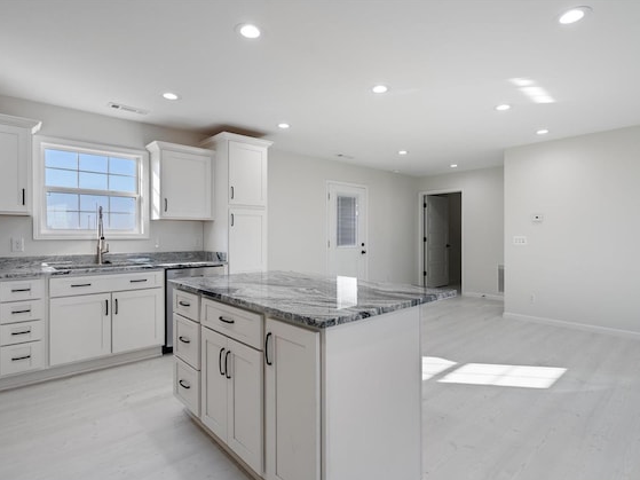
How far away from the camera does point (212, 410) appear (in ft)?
6.84

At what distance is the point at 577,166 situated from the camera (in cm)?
444

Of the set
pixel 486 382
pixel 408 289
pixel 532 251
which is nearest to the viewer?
pixel 408 289

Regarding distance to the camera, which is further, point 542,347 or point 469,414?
point 542,347

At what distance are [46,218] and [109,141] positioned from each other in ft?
3.27

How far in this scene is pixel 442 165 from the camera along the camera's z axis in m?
6.48

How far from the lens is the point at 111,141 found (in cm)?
402

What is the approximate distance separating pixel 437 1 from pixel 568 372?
10.2 ft

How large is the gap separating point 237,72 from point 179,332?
199 centimetres

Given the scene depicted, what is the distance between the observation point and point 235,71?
9.34 ft

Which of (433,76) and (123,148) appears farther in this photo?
(123,148)

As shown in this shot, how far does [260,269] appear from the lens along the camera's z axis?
14.8 ft

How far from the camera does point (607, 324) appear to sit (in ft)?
13.8

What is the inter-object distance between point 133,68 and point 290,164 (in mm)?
2960

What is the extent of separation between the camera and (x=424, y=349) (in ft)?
12.3

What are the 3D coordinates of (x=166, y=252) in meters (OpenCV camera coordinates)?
(-1.80, 0.15, 4.36)

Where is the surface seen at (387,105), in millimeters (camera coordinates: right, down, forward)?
(670, -1319, 3523)

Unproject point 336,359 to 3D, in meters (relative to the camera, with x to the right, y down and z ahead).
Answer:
(0.07, 0.47, 1.43)

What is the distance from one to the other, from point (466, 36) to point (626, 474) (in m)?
2.61

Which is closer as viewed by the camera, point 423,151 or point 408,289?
point 408,289

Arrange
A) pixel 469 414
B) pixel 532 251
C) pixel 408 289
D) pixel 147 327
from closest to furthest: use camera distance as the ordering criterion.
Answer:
pixel 408 289 < pixel 469 414 < pixel 147 327 < pixel 532 251

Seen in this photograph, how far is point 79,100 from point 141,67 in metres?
1.16

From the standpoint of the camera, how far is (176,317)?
248 centimetres
